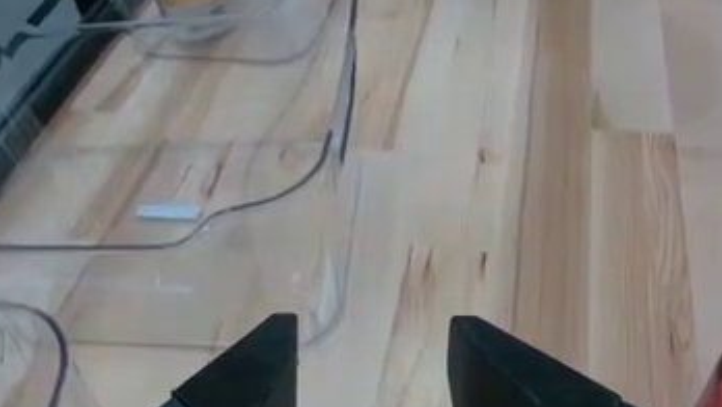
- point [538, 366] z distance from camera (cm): 8.5
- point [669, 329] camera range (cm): 30.2
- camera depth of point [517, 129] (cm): 40.3
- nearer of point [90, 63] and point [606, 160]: point [606, 160]
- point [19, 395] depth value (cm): 31.0
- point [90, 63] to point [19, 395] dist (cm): 28.5
